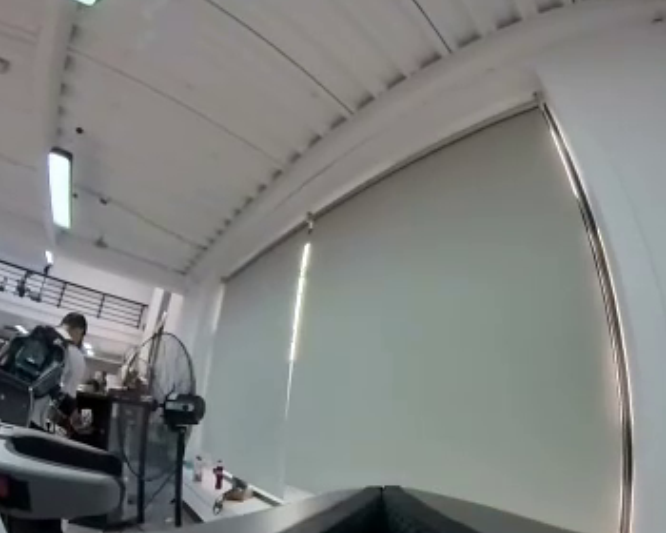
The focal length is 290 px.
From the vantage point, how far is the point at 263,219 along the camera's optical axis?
2.69m

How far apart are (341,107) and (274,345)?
1.72m

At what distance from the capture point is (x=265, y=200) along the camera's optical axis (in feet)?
8.64

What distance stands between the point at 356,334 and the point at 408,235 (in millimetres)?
604

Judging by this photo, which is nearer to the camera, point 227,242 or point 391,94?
point 391,94

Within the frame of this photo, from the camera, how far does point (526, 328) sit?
88.8cm

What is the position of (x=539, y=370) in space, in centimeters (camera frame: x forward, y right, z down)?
(78.5, 71.1, 32.7)

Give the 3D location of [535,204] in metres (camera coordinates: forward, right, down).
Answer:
(1.069, 0.834, -0.311)

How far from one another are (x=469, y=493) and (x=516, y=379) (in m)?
0.47

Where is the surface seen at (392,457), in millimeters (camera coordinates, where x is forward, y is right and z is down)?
(1049, 242, 828)

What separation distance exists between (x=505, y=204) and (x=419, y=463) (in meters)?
1.21

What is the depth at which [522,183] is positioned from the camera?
1158 mm

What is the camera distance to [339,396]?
56.52 inches

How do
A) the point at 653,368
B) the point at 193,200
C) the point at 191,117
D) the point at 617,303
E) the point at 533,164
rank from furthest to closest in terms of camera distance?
the point at 193,200
the point at 191,117
the point at 533,164
the point at 617,303
the point at 653,368

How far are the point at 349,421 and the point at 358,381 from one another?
0.22 meters

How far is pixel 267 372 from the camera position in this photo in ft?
6.81

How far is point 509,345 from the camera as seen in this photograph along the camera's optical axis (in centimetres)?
90.7

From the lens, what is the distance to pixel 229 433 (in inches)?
88.15

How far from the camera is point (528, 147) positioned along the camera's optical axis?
1.21 meters

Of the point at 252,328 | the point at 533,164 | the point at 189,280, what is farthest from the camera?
the point at 189,280

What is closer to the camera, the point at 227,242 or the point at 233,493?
the point at 233,493

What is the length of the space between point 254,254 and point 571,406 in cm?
287.5

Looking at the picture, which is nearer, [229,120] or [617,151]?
[617,151]
